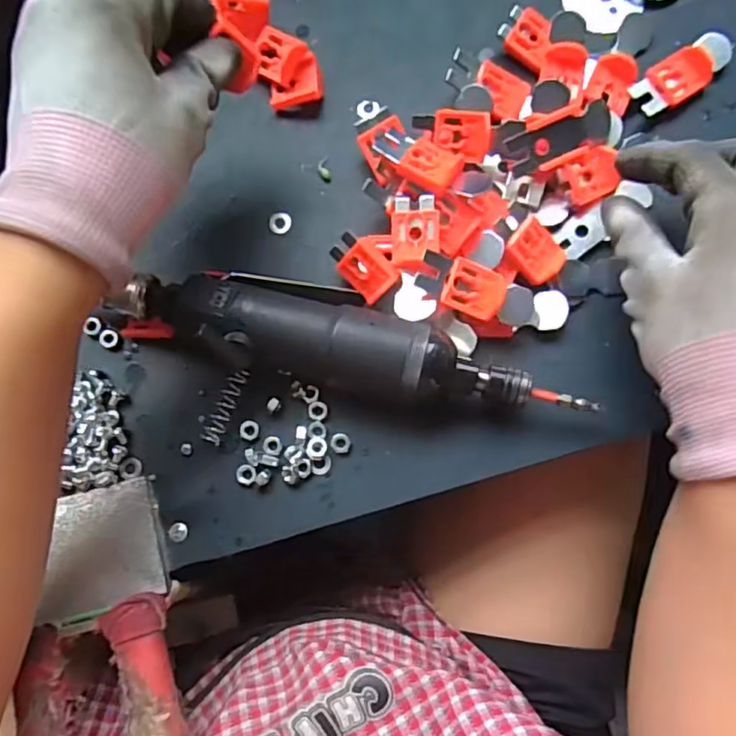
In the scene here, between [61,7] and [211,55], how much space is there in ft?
0.207

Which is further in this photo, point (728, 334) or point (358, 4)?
point (358, 4)

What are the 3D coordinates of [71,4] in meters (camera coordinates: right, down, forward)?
(-0.103, -0.125, 0.224)

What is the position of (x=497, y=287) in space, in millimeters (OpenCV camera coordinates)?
(65, -39, 305)

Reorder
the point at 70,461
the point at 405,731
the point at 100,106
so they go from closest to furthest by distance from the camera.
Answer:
the point at 100,106 → the point at 405,731 → the point at 70,461

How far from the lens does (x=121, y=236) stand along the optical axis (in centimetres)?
23.3

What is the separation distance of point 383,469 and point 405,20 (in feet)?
0.839

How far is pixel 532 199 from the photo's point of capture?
335mm

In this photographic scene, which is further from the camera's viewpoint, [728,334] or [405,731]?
[405,731]

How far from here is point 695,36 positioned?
0.354 metres

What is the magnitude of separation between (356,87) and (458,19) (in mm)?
71

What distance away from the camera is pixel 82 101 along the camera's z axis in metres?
0.223

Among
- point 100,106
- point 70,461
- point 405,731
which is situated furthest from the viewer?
point 70,461

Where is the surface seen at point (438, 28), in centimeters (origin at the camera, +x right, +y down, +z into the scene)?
(4.1, -19.2, 36.2)

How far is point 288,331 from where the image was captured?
0.289 m

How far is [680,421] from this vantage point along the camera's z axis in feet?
0.841

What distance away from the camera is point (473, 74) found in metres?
0.341

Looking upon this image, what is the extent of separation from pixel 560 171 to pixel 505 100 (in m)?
0.052

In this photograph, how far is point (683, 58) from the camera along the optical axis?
1.139 ft

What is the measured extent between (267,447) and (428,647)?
0.164 m

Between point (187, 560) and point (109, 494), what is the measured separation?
5.4 centimetres

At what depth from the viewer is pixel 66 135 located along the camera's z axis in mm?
220

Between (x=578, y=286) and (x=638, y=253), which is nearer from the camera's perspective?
(x=638, y=253)
